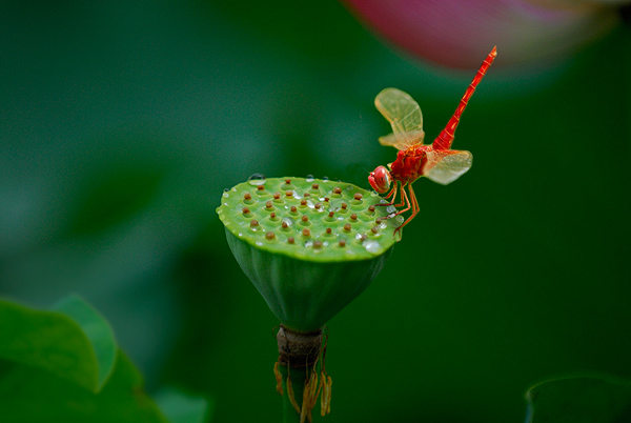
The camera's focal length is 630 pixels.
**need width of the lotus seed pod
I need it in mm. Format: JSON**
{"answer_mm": 66}

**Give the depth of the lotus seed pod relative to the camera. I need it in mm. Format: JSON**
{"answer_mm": 236}

